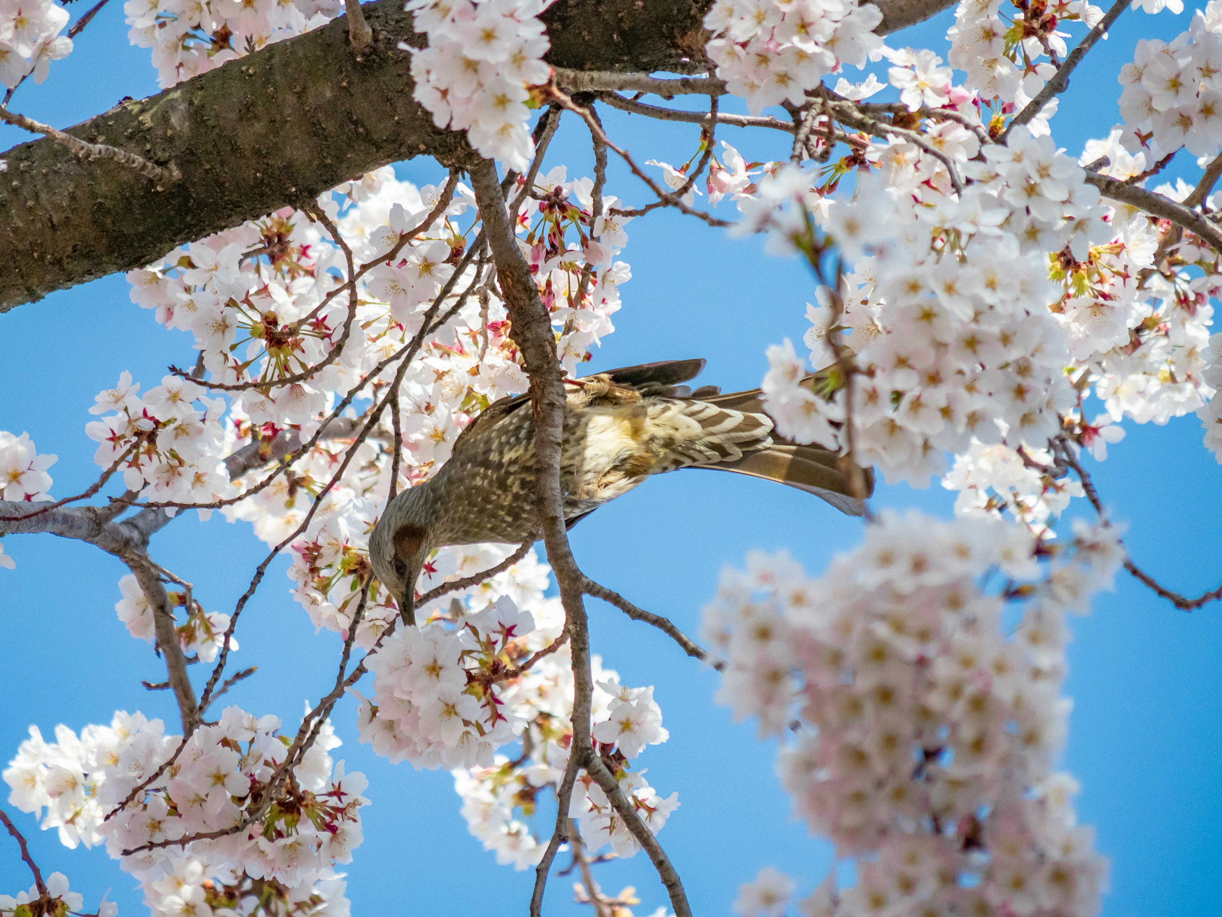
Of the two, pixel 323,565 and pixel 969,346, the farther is pixel 323,565.
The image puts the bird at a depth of 68 centimetres.
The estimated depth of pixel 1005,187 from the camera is 42 centimetres.
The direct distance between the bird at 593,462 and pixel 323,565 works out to 15 centimetres.
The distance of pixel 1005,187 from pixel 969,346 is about 7 centimetres.
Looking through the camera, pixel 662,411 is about 71 centimetres away.
